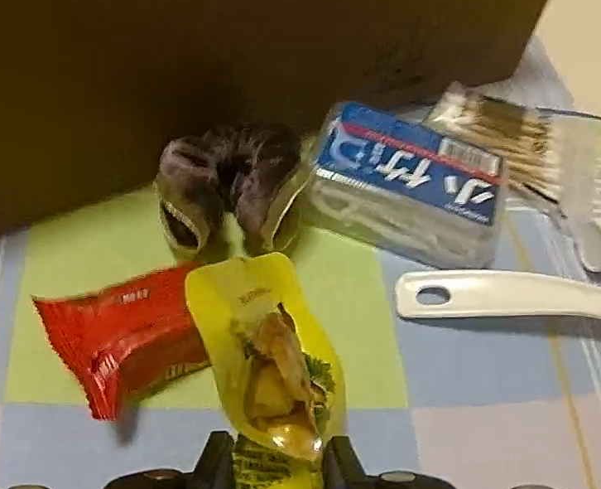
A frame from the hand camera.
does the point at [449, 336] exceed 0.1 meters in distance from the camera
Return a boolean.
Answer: True
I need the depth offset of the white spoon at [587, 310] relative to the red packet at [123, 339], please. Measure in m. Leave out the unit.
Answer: 0.048
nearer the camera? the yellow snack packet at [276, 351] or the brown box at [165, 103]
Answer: yellow snack packet
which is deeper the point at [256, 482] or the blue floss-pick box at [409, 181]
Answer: blue floss-pick box at [409, 181]
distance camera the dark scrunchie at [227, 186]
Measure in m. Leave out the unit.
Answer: 0.236
